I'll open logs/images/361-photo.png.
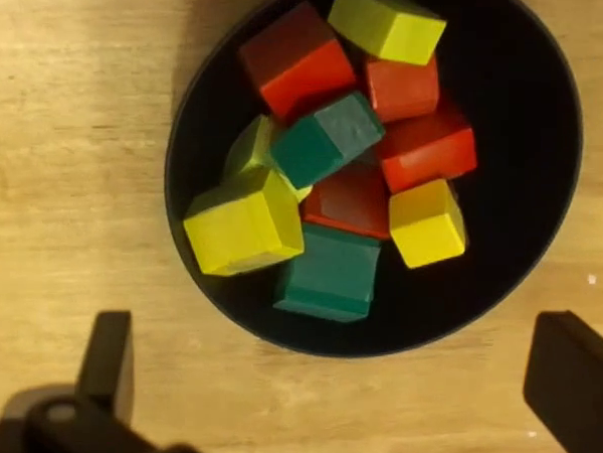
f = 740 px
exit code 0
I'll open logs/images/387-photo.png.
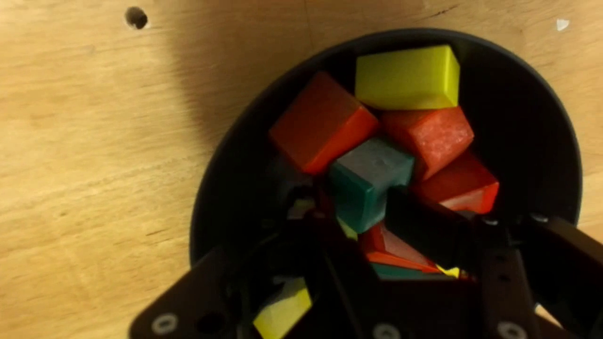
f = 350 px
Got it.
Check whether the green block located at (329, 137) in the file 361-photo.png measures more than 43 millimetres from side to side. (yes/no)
no
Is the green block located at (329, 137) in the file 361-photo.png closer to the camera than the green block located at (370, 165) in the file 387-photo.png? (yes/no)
no
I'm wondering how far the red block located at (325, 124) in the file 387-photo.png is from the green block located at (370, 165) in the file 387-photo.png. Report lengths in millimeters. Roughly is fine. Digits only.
26
